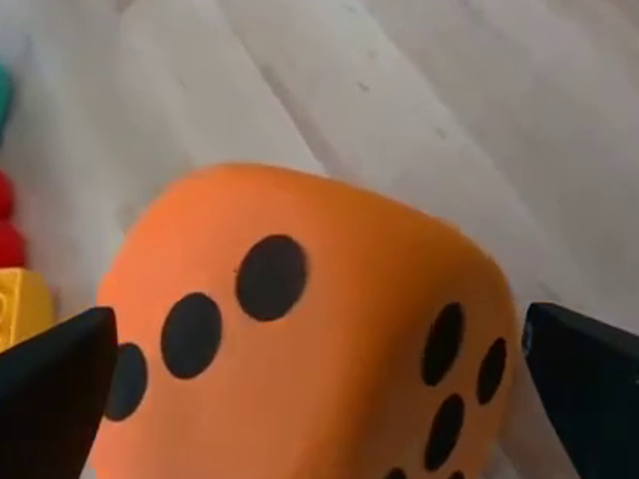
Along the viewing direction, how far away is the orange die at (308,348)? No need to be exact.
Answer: About 4 inches.
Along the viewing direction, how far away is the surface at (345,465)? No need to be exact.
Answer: About 4 inches.
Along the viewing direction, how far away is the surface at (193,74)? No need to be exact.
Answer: About 9 inches.
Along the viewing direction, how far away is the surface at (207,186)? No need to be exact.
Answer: About 5 inches.
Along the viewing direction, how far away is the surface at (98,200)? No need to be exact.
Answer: About 9 inches.
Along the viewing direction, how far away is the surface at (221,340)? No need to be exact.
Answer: About 4 inches.
